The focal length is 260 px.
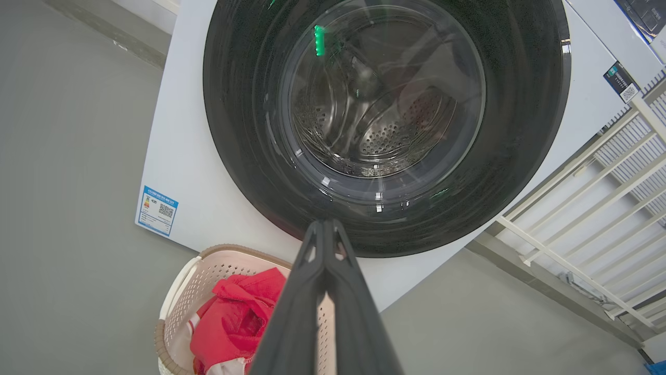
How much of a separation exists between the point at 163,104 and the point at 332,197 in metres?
0.282

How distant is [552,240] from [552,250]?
2.49 inches

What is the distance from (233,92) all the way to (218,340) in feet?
1.062

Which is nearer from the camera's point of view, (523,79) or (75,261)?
(523,79)

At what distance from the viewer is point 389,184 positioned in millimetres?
413

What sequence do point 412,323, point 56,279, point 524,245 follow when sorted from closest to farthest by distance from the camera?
point 56,279
point 412,323
point 524,245

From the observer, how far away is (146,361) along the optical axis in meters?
0.354

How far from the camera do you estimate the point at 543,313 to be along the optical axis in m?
1.159

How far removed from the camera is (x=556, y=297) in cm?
124.6

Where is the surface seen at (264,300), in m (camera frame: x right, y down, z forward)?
(-0.114, 0.195, 0.413)

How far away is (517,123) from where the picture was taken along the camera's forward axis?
0.311m

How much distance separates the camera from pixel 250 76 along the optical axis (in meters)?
0.313

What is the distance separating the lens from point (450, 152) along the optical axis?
367mm

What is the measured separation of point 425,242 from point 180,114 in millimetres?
416

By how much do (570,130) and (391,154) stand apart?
249 millimetres

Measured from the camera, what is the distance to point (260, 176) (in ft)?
1.211

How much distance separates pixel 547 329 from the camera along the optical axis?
1.096 m

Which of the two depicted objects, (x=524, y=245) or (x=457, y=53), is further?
(x=524, y=245)

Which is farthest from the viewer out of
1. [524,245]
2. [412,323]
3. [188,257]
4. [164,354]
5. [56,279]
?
[524,245]

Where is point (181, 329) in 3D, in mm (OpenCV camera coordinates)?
(-219, 212, 355)

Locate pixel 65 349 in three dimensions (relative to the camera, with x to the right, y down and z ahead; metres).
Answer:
(-0.366, 0.227, 0.315)

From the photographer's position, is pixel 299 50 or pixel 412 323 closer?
pixel 299 50

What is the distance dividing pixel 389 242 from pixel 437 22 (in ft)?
1.011
